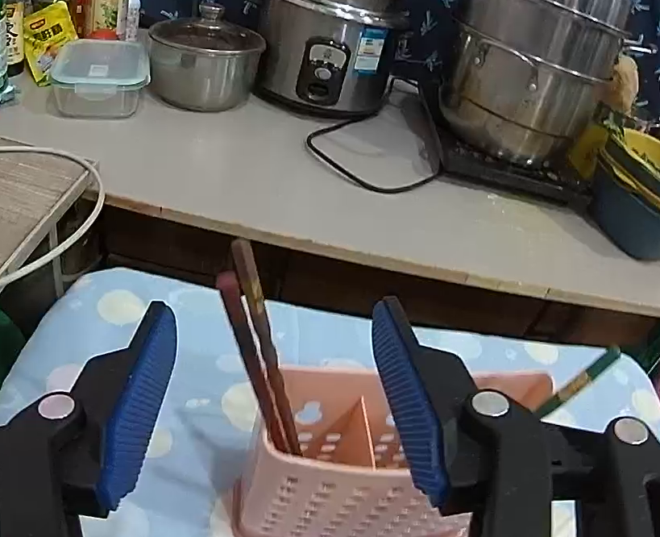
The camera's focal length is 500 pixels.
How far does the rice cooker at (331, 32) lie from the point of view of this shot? approx. 685 mm
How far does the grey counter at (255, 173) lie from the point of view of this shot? approx. 620 mm
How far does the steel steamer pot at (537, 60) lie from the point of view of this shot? approx. 603 mm
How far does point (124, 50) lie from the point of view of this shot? approx. 678 mm
